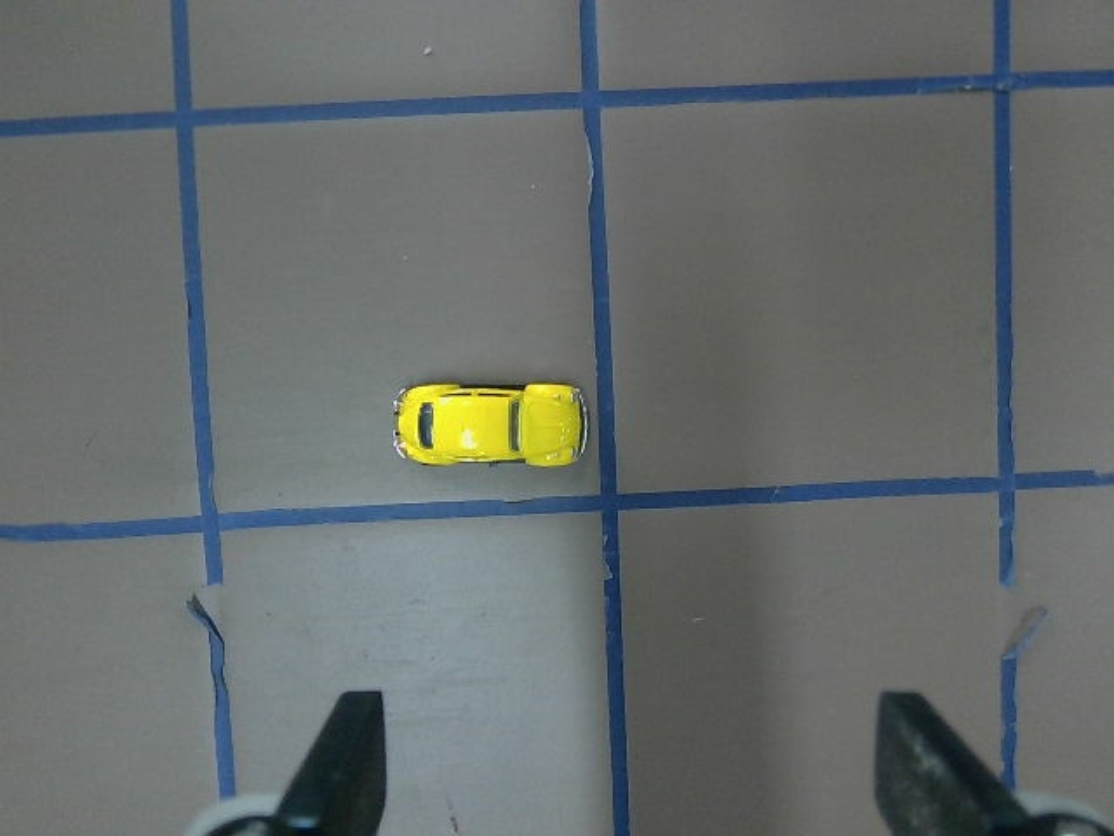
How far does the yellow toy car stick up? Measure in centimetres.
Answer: approx. 2.7 centimetres
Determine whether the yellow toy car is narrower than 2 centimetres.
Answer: nope
